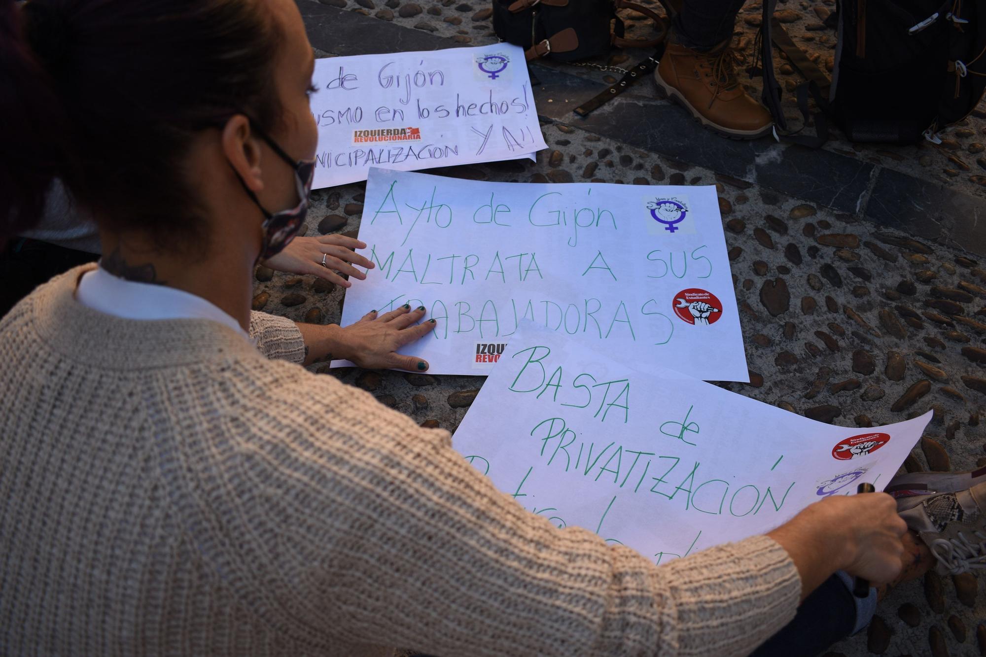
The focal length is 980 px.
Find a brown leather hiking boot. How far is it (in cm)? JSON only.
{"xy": [711, 91], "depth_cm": 180.5}
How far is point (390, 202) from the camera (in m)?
1.646
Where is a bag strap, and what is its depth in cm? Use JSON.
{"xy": [620, 85], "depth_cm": 189.6}
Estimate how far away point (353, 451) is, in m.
0.858
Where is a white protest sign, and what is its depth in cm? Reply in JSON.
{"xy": [657, 449], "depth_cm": 131.4}
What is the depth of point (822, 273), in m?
1.583
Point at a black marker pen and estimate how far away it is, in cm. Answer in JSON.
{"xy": [862, 581], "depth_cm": 115.3}
